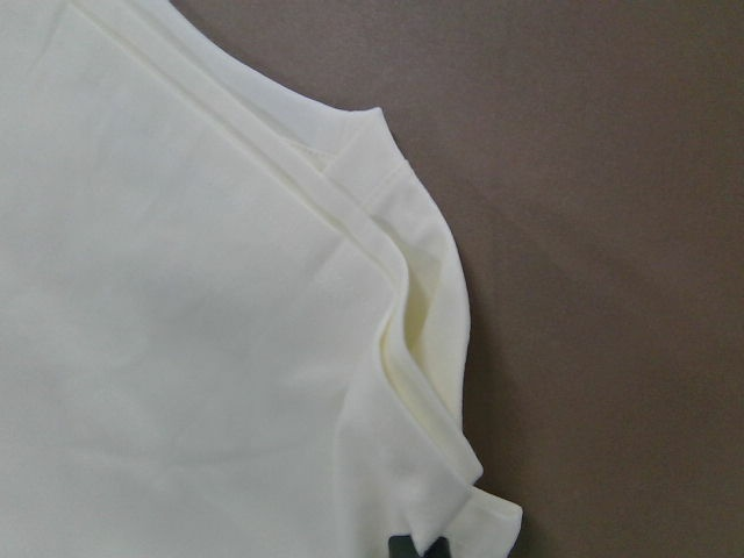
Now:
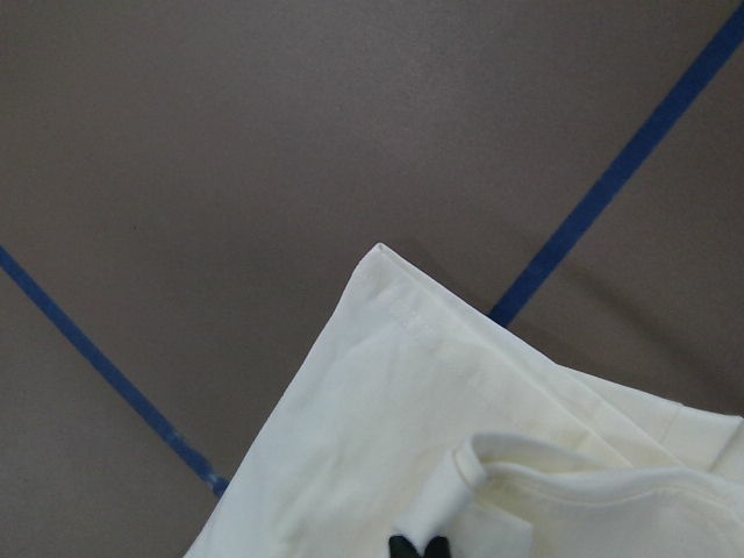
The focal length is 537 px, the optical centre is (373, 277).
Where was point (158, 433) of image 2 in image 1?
out of view
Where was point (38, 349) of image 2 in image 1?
out of view
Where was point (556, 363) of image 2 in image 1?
out of view
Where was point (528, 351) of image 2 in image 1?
out of view
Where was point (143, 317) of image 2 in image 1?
out of view
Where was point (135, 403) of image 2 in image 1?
out of view
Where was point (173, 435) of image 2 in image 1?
out of view
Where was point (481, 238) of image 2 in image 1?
out of view
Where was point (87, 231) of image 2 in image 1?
out of view
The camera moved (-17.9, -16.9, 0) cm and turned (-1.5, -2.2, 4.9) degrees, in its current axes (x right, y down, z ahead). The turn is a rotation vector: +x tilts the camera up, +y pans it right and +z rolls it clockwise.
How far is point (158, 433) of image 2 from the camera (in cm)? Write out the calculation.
Same point in image 1: out of view, so can't triangulate
Depth ≈ 29.6 cm
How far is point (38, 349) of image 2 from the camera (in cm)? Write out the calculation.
Same point in image 1: out of view, so can't triangulate
Depth ≈ 32.4 cm
